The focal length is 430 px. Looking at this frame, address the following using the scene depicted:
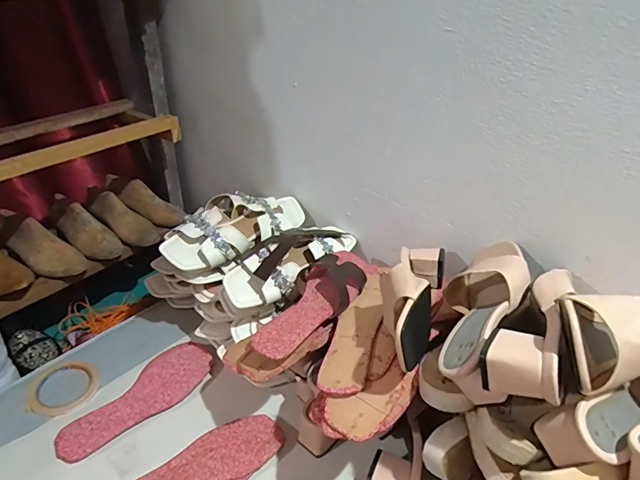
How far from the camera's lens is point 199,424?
0.66m

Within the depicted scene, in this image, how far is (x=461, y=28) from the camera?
1.700ft

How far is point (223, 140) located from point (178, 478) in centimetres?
87.8

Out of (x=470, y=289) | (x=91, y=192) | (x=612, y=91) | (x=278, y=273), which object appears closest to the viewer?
(x=612, y=91)

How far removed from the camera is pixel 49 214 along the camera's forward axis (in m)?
1.02

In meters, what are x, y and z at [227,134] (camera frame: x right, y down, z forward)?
(-0.260, -0.297, 1.204)

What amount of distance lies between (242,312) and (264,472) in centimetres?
22.5

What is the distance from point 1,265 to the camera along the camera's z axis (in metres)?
0.83

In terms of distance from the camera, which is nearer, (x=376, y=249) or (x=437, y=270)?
(x=437, y=270)

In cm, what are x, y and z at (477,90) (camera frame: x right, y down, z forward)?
(19.9, -19.0, 54.0)

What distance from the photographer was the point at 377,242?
0.76m

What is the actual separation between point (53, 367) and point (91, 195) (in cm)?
44.6

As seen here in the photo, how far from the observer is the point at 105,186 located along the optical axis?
3.423ft

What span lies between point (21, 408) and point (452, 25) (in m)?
0.82

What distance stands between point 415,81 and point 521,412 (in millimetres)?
441

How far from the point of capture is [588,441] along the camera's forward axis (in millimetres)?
376

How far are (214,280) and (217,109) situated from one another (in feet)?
1.93

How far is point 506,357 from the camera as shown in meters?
0.39

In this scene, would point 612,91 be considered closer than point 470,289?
Yes

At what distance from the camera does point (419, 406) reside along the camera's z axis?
0.60 metres

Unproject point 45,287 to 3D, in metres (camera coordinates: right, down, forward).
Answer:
(-0.535, 0.093, 0.831)

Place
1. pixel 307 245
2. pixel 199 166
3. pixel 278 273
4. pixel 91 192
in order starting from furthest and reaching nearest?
pixel 199 166
pixel 91 192
pixel 307 245
pixel 278 273

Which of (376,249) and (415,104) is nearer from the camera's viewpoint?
(415,104)
